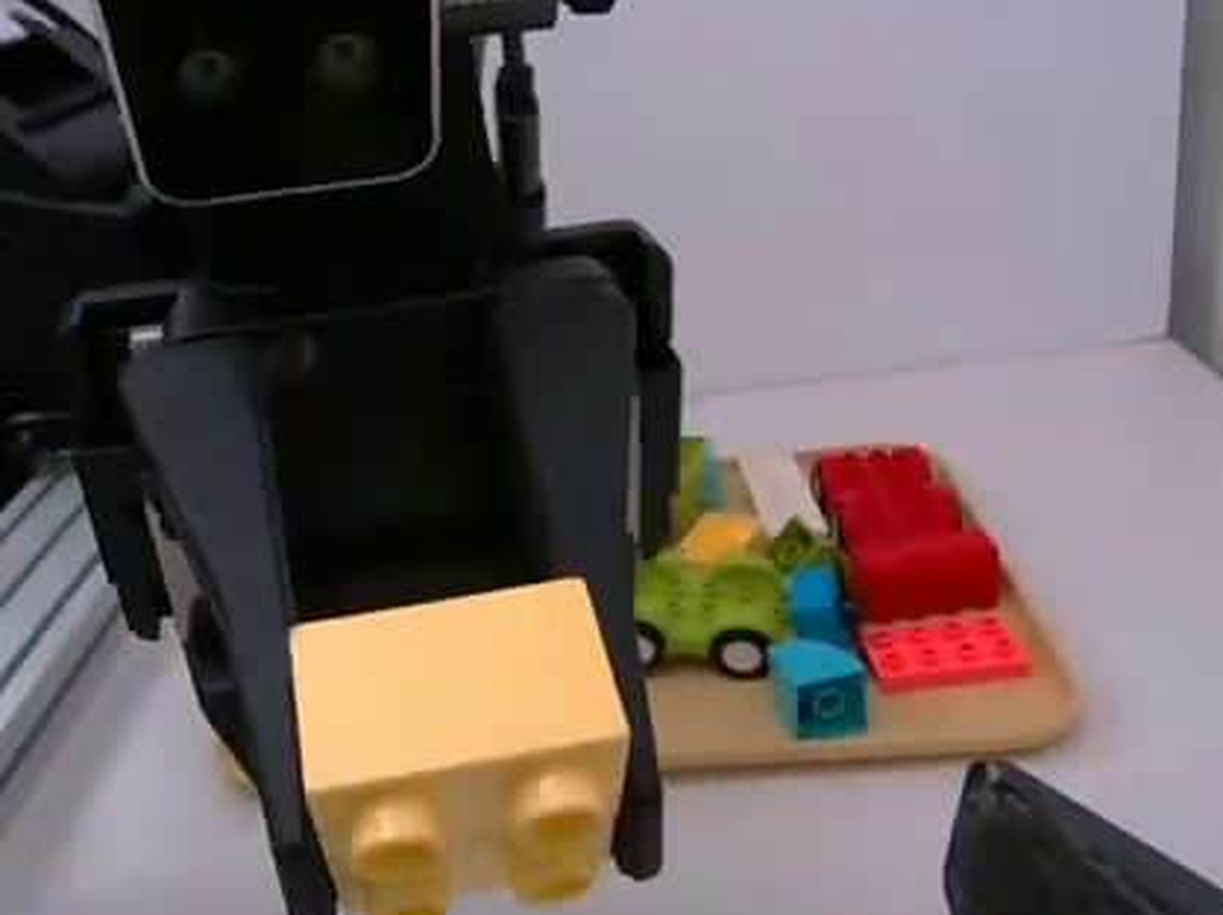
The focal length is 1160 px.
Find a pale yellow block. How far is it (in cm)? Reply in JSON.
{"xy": [461, 725], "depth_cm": 11.1}
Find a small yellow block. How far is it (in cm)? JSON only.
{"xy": [722, 535], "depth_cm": 60.3}
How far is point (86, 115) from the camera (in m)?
0.275
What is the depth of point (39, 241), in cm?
25.0
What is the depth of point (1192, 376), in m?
0.730
